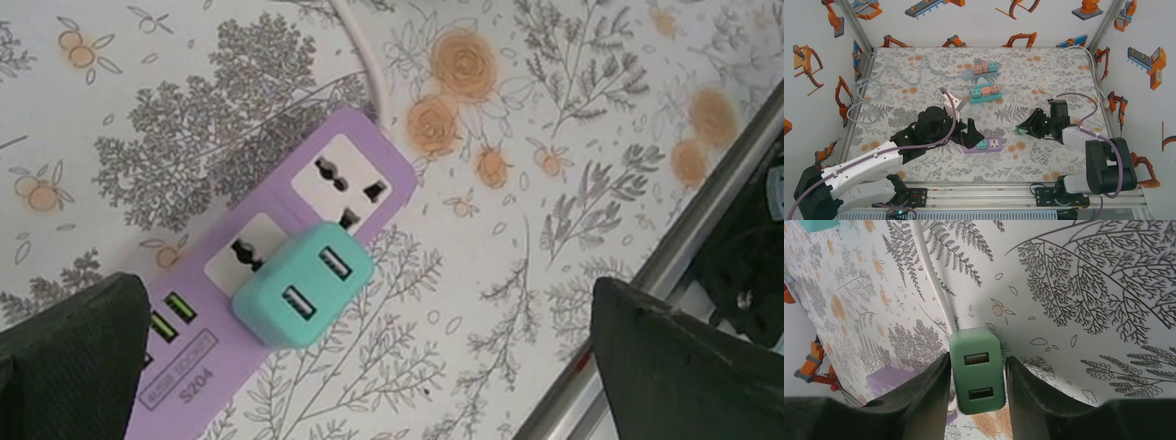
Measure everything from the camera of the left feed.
Straight-line distance, gripper fingertips to the metal rail located at (x=684, y=243)?
(A) 32.4 centimeters (B) 62.1 centimeters
A
Which way should the end effector shift to line up with the teal plug located at (x=300, y=285), left or right?
(A) left (B) right
A
Tell me the sideways offset of the purple socket strip located at (x=189, y=374) relative to the end effector.
(A) 6.3 centimeters right (B) 6.3 centimeters left
B
How far am I from the end socket located at (x=356, y=186), measured at the fingertips?
(A) 15.4 centimeters (B) 9.2 centimeters (C) 5.5 centimeters
A
Teleop check — nudging the hand 2 centimeters forward, would it still be short of the teal plug located at (x=300, y=285)?
(A) No (B) Yes
B
how far do I still have to push forward to be even with the purple socket strip located at (x=189, y=374)
(A) 7.3 centimeters (B) 3.5 centimeters
B
